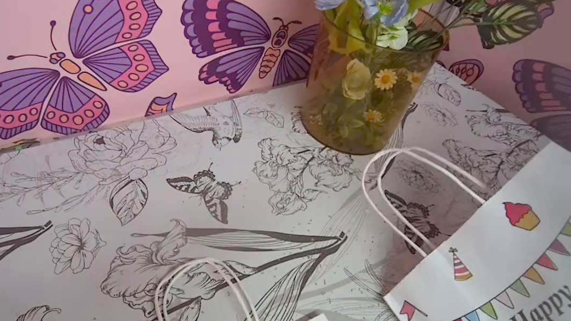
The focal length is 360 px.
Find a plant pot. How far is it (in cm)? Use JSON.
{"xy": [365, 79], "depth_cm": 44.7}
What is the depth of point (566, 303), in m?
0.31
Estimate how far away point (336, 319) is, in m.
0.35
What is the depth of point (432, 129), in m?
0.59
